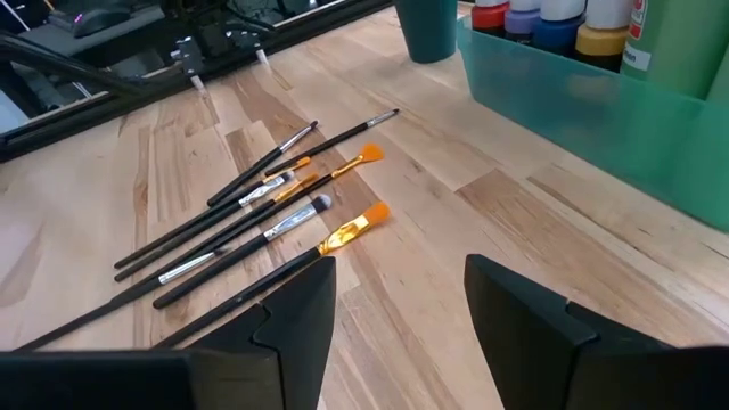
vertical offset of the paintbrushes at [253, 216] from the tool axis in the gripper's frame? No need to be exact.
Shift 5 cm down.
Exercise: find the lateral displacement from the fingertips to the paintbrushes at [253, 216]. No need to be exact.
Around 10 cm left.
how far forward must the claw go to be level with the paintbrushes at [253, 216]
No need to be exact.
I'd say 17 cm.
